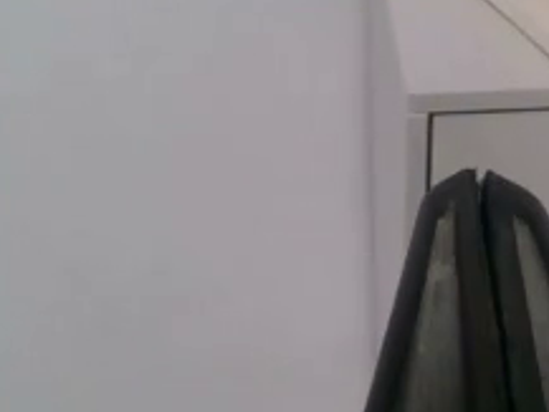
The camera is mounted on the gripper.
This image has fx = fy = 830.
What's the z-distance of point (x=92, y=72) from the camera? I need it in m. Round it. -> 0.63 m.
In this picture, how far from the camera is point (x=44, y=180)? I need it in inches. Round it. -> 27 in.
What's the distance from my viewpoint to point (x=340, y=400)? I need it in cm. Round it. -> 83 cm.
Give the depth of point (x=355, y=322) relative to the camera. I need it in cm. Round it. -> 76 cm.
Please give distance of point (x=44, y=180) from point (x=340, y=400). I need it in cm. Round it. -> 35 cm.
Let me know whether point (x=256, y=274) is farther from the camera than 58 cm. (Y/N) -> Y.
